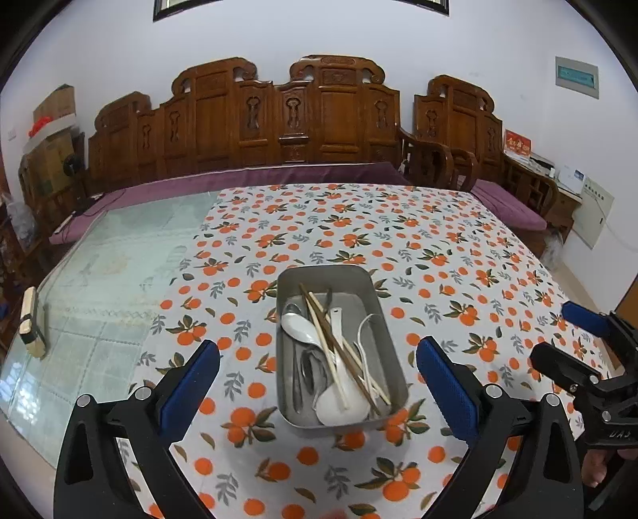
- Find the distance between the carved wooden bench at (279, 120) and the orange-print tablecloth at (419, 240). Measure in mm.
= 1069
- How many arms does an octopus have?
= An octopus has eight arms.
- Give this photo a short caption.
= Tray of utensils on a patterned tablecloth
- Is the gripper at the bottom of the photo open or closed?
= The gripper is open, with its blue-padded jaws spread apart.
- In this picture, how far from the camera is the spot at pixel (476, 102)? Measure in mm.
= 1044
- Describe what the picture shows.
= A gripper reaches over a table covered with a fruit-print cloth, where a grey tray holds spoons and chopsticks, with carved wooden seating against a white wall behind.
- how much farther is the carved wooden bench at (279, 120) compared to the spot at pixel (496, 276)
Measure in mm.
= 724
